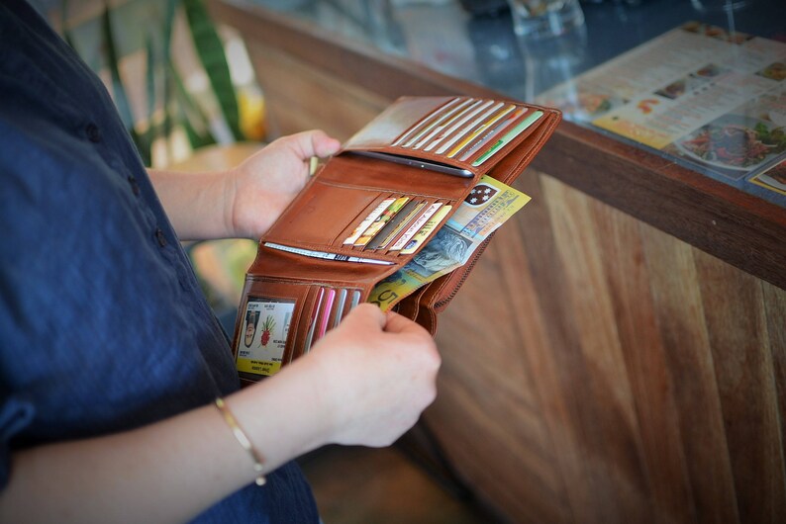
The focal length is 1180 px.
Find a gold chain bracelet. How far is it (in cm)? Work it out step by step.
Location: (243, 439)
Edges: (218, 397), (264, 481)
Size in the image = √((264 - 218)² + (481 - 397)²) = 96 px
True size ≈ 5.7 cm
Distance from the camera = focal length · true size / size in the image = 1180 · 5.7 / 96 = 70.1 cm
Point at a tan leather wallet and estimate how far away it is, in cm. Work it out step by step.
Location: (369, 203)
Edges: (233, 348), (518, 102)
Size in the image = √((518 - 233)² + (348 - 102)²) = 376 px
True size ≈ 28.3 cm
Distance from the camera = focal length · true size / size in the image = 1180 · 28.3 / 376 = 88.8 cm
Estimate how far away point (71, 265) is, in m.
0.70
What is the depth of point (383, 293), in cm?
85.6
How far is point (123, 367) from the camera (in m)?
0.72
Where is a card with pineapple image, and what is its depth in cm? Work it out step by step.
Location: (263, 335)
Edges: (253, 373), (274, 299)
Size in the image = √((274 - 253)² + (373 - 299)²) = 77 px
True size ≈ 5.7 cm
Distance from the camera = focal length · true size / size in the image = 1180 · 5.7 / 77 = 87.4 cm
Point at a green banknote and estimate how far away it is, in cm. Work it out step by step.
Location: (453, 241)
Edges: (378, 305), (515, 190)
Size in the image = √((515 - 378)² + (305 - 190)²) = 179 px
True size ≈ 13.0 cm
Distance from the camera = focal length · true size / size in the image = 1180 · 13.0 / 179 = 85.7 cm
